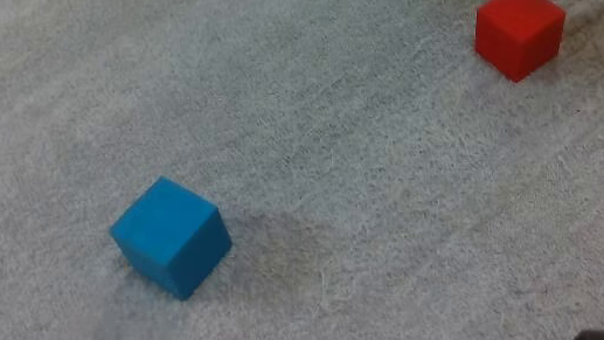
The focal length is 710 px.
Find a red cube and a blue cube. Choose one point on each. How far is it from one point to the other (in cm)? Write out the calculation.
Red cube: at (519, 32), depth ≈ 28.3 cm
Blue cube: at (172, 236), depth ≈ 23.3 cm
Difference across the image ≈ 14.3 cm
Depth difference = 28.3 - 23.3 = 5.0 cm
Straight-line distance = sqrt(difference across the image^2 + depth difference^2) = sqrt(14.3^2 + 5.0^2) = 15.1 cm
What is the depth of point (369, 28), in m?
0.32
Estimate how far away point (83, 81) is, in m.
0.31
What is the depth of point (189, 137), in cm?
28.5
